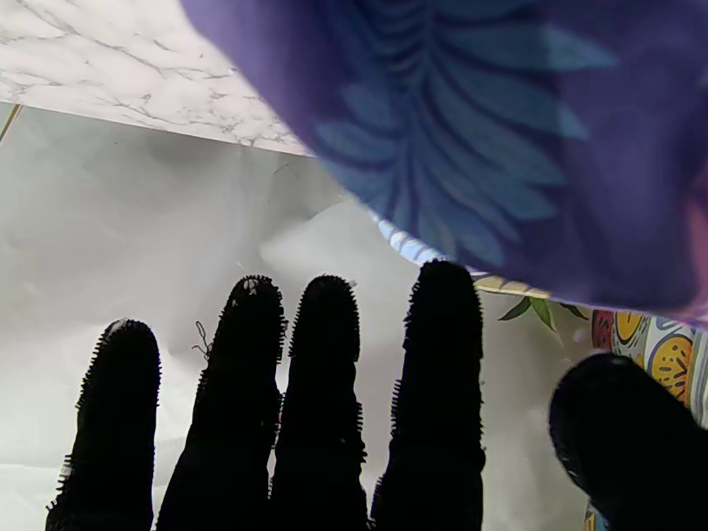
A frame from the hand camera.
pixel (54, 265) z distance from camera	19.4 in
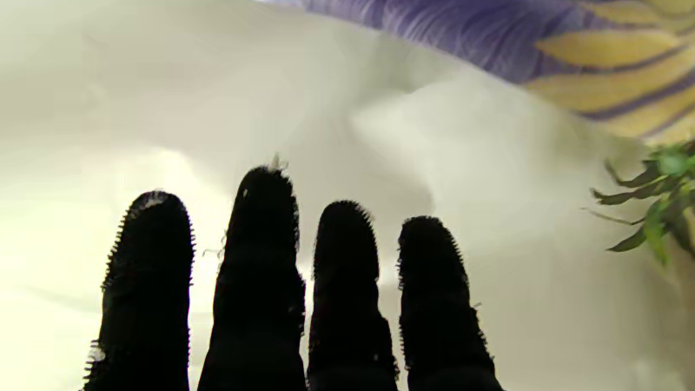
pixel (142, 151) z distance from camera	20.2 in
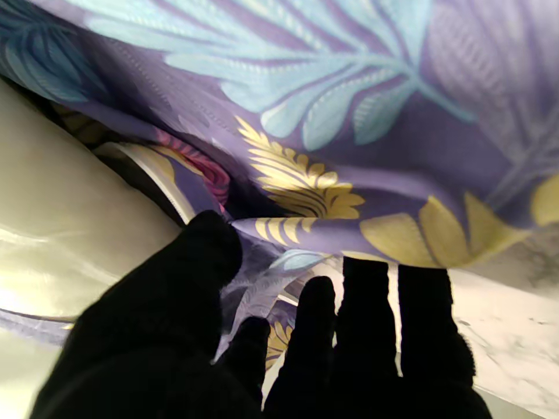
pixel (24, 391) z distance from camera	23.5 in
